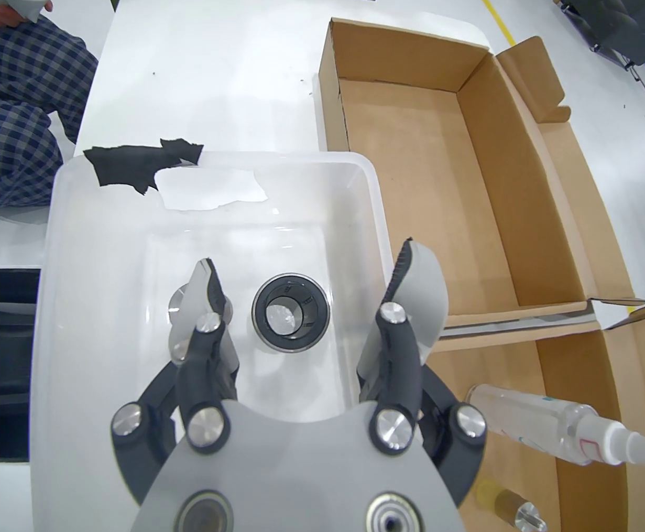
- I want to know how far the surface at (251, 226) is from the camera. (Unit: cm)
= 23.8
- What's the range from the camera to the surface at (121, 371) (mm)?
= 183
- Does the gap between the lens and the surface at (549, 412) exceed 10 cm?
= Yep
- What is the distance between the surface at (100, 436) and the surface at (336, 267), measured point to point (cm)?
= 21.4
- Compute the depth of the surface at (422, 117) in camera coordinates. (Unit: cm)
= 31.7
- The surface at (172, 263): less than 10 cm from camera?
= Nope
